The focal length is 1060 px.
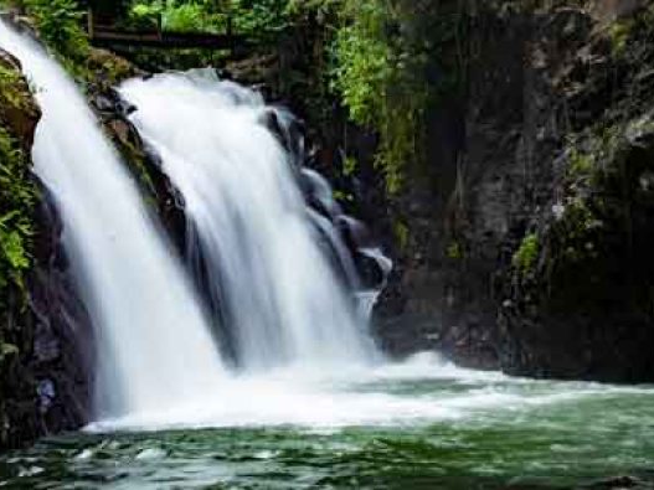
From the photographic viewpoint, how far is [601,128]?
12290 mm

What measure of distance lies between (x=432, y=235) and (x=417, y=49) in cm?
274

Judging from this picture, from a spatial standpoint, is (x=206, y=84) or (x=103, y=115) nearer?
(x=103, y=115)

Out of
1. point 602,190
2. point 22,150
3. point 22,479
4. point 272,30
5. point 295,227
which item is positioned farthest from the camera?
point 272,30

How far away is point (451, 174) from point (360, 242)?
114 inches

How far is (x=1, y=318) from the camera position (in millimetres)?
7948

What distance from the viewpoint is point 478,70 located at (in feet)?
49.2

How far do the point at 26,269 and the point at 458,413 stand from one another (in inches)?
152

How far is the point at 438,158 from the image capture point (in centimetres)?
1585

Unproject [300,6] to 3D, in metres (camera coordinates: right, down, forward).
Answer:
(-0.48, -4.45, 19.89)

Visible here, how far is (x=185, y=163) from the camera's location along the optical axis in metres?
15.8

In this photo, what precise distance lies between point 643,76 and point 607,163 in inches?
45.1

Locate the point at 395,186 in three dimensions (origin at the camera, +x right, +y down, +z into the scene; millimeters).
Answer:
(1054, -900, 16378)

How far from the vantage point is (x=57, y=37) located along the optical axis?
53.7ft

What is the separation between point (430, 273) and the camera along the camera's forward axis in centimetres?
1578

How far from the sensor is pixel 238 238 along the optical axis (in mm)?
15743

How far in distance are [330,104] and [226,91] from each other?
85.9 inches

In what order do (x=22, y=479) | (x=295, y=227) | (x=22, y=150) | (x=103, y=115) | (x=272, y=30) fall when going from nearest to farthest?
1. (x=22, y=479)
2. (x=22, y=150)
3. (x=103, y=115)
4. (x=295, y=227)
5. (x=272, y=30)

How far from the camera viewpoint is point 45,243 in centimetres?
925

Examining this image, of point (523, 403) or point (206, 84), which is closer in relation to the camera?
point (523, 403)

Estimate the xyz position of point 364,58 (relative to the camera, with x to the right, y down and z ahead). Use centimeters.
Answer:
(56, -279, 1593)

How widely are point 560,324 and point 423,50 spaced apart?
4.82 metres

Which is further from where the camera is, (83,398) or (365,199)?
(365,199)
